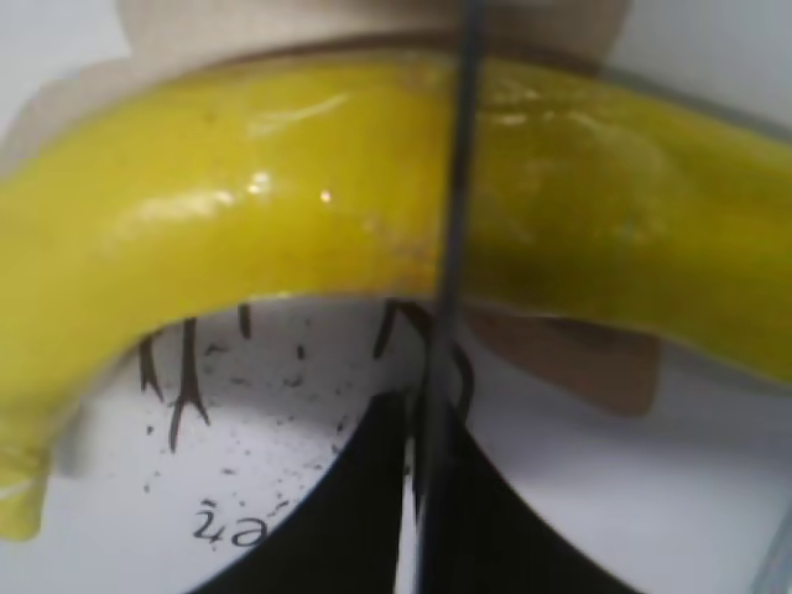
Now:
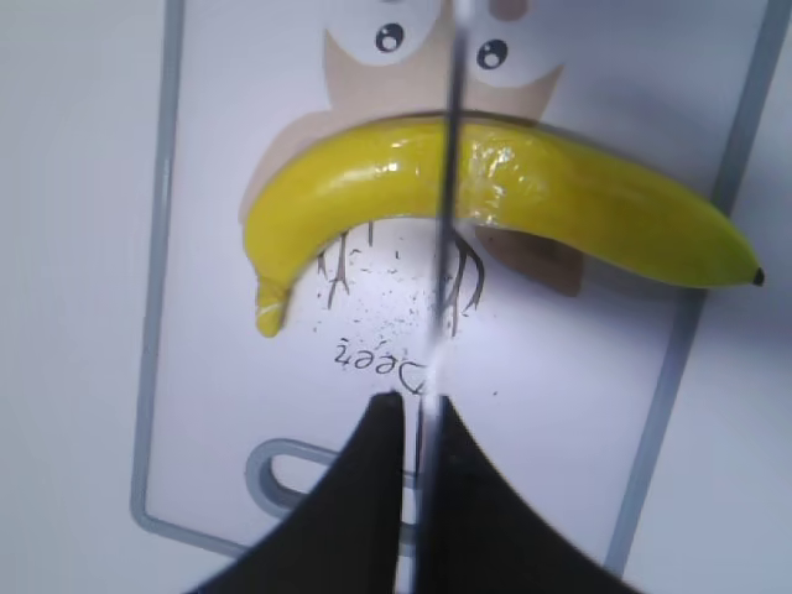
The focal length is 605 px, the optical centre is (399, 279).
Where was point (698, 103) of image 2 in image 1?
out of view
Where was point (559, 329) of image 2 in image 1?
[615, 470]
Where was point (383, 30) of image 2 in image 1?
out of view
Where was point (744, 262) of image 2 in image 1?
out of view
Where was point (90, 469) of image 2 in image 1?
out of view
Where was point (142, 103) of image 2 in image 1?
out of view
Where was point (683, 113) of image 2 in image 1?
out of view
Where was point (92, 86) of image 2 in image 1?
out of view
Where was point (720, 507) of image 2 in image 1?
out of view
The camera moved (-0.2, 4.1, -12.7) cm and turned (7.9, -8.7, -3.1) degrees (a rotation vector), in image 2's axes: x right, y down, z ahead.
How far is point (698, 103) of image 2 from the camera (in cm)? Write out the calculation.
In image 1: out of view, so can't triangulate
Depth by eye ≈ 21.7 cm
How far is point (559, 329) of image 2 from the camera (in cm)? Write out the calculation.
In image 1: (615, 470)
Lens distortion: small
With the camera's turn undone = (615, 470) rotated by (-7.9, 8.7, 3.1) degrees = (728, 600)
Disparity in y = 600 - 329 = 271 px
Pixels from centre = 600 - 279 = 321 px
Depth = (focal length * move down - pixels from centre * move ahead) / disparity = (605 * 4.1 - 321 * (-12.7)) / 271 = (2480.5 - (-4076.7)) / 271 = 6557.2 / 271 = 24.2 cm
